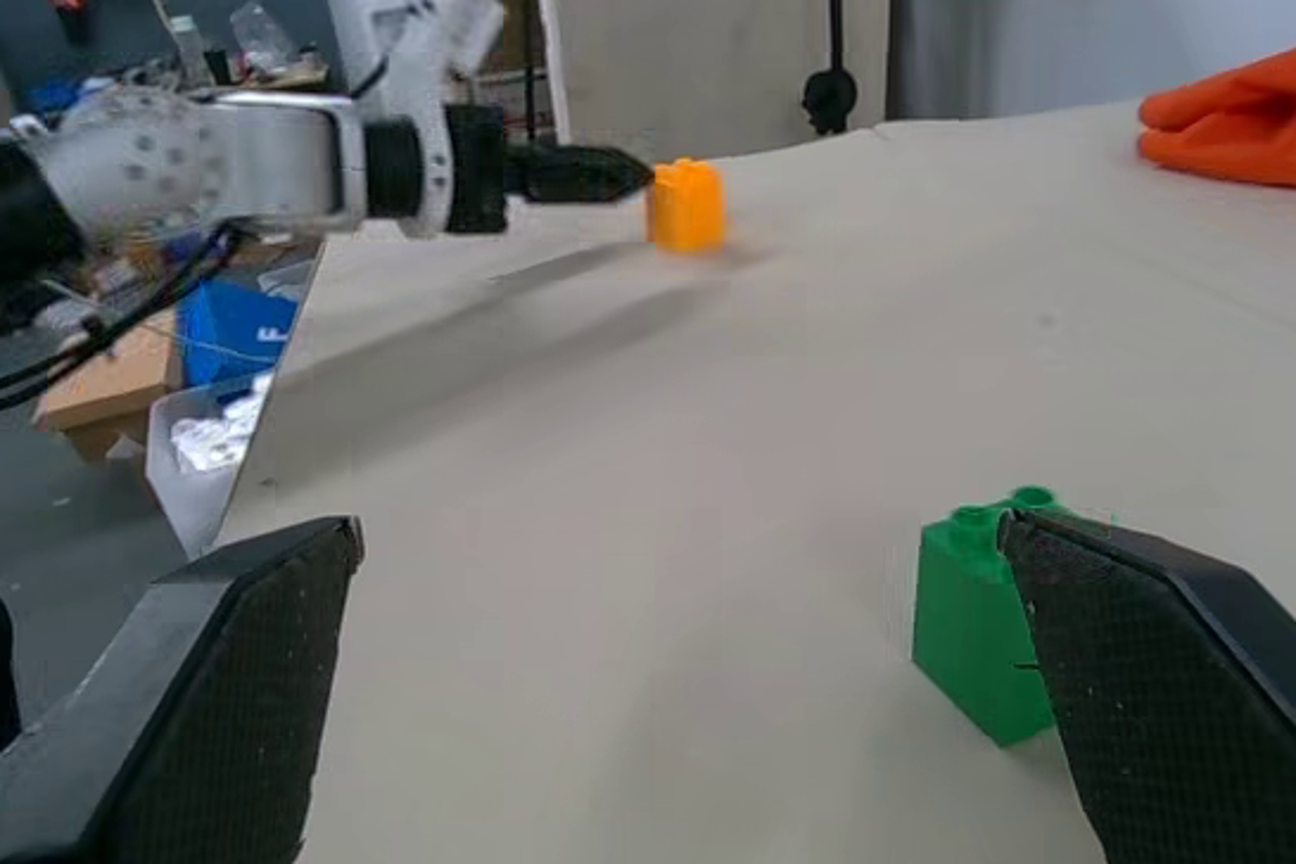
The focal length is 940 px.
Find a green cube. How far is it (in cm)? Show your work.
Position in the image: (993, 627)
Endpoints: (978, 730), (995, 503)
Size in pixels = sqrt((995 - 978)^2 + (730 - 503)^2) = 228 px
Real size: about 5.0 cm
Depth = focal length * real size / size in pixels = 940 * 5.0 / 228 = 20.6 cm
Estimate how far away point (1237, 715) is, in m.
0.065
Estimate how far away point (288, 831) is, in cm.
7.9
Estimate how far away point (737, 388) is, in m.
0.359
